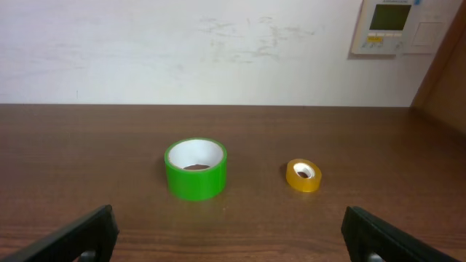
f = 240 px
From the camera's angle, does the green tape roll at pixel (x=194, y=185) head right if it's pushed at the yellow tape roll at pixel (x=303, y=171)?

yes

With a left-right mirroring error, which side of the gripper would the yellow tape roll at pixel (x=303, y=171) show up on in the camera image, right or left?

left

